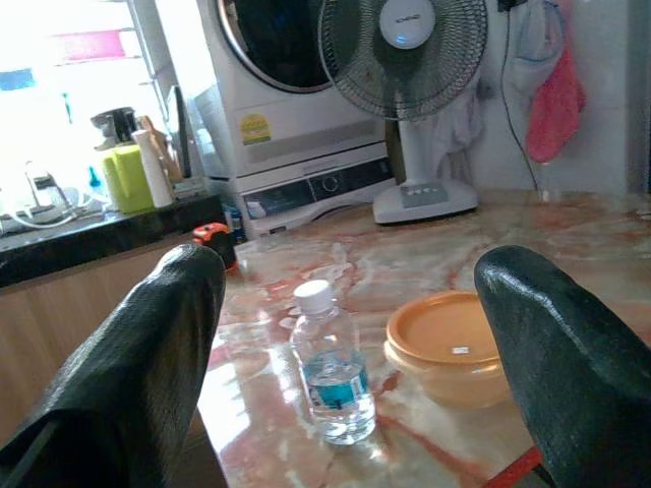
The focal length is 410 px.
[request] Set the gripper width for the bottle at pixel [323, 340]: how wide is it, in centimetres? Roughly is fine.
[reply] 5 cm
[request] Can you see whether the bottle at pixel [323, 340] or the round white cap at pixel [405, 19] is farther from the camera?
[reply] The round white cap, I'd say.
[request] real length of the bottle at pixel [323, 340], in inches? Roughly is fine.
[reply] That's around 6 in.
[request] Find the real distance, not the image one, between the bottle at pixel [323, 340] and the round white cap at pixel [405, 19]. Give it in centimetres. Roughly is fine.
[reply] Looks like 71 cm.
